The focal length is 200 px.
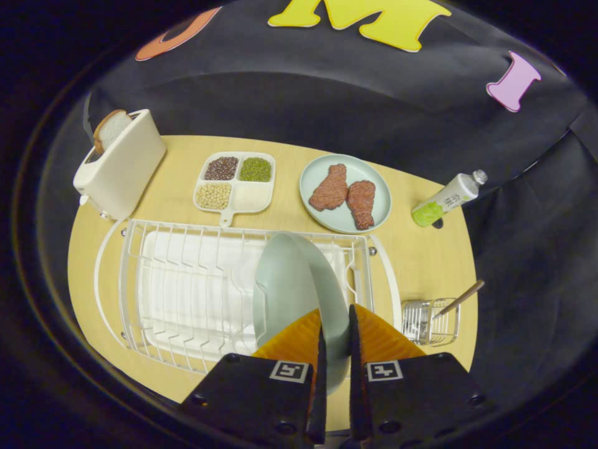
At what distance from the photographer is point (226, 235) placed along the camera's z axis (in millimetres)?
353

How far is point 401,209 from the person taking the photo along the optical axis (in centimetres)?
46.0

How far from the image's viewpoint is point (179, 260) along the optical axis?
0.319 metres

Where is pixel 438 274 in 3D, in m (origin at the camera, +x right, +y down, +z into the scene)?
(0.331, 0.139, 0.385)

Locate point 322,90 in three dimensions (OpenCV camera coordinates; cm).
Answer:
(3.6, -38.2, 38.6)

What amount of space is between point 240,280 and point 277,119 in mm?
470

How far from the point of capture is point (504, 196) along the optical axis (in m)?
0.515

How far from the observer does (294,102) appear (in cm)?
43.1

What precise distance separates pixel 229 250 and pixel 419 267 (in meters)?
0.404

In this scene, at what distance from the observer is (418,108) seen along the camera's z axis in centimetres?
38.1

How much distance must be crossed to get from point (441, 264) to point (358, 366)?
0.469m

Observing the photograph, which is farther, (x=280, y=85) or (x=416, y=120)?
(x=416, y=120)

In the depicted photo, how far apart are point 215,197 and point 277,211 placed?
136mm

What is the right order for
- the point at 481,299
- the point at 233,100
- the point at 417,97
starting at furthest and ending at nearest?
the point at 481,299, the point at 233,100, the point at 417,97

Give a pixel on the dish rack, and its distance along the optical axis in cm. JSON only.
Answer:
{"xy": [184, 292], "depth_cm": 29.6}

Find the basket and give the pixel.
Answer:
[431, 321]

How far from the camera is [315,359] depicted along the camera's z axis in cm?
7.5

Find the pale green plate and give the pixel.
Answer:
[293, 284]

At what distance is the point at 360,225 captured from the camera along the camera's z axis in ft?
1.304

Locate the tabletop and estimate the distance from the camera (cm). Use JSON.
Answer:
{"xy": [427, 255], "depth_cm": 40.6}

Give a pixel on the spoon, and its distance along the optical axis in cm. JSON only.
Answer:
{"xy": [460, 299], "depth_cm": 22.5}

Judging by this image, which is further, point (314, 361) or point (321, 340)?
point (321, 340)
